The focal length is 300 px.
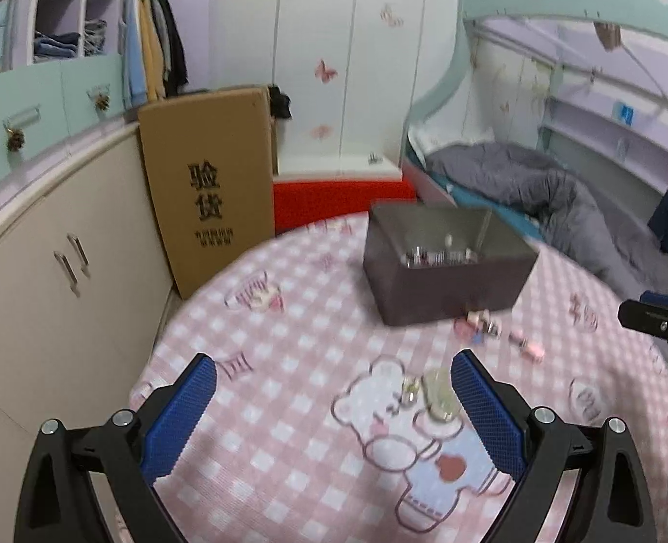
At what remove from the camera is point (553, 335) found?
0.24m

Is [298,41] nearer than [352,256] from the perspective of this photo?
No

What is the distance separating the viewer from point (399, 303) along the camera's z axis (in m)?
0.23

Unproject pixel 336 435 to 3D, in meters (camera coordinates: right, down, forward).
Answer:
(0.002, 0.103, 0.169)

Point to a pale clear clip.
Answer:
(439, 399)

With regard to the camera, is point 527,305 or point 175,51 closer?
point 527,305

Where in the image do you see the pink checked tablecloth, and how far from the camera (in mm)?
(284, 457), 155 mm

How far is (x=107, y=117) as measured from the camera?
0.68 metres

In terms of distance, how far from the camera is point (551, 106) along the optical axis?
1524mm

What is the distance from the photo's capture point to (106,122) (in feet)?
2.28

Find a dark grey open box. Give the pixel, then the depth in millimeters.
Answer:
(448, 268), 209 millimeters

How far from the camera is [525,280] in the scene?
0.24 metres

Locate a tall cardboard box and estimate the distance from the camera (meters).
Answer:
[208, 185], 0.938 meters

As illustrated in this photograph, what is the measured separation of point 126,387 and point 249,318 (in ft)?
2.48

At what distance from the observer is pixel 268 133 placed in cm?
90.1

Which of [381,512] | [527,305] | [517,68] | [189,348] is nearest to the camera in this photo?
[381,512]

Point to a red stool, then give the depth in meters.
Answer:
[342,200], 1.453 meters

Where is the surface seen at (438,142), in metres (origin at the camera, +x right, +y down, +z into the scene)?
(0.599, -0.738, 1.539)

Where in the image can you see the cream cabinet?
(41, 287)

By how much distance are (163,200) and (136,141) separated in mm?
243

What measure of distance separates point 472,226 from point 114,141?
929 millimetres

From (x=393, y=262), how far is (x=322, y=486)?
16.1cm

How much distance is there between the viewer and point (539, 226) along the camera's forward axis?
3.469 ft
